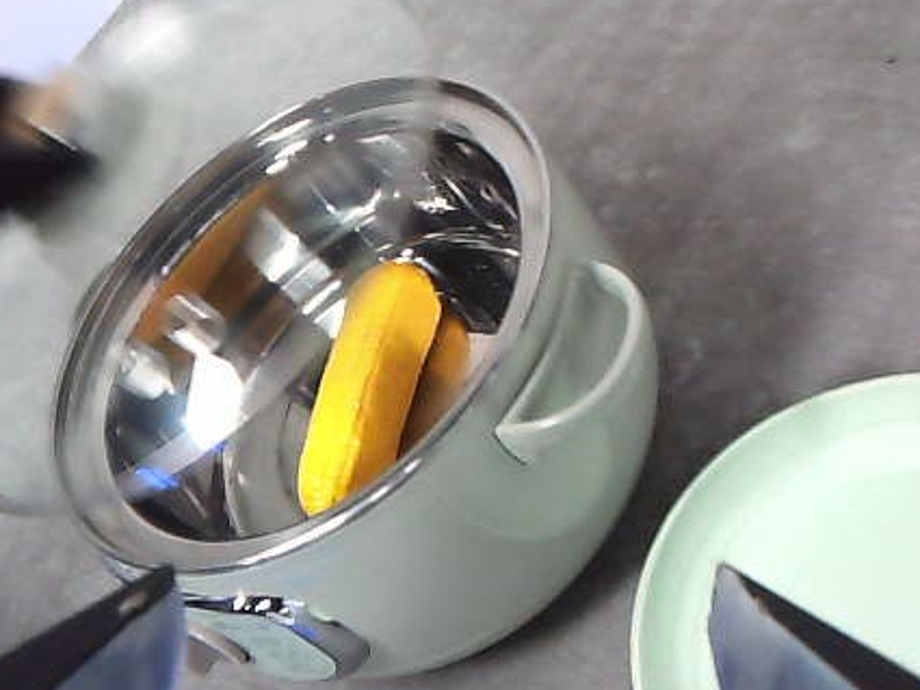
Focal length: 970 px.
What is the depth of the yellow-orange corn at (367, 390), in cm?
42.3
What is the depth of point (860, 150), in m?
0.467
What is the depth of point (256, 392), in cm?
48.7
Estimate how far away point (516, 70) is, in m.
0.634
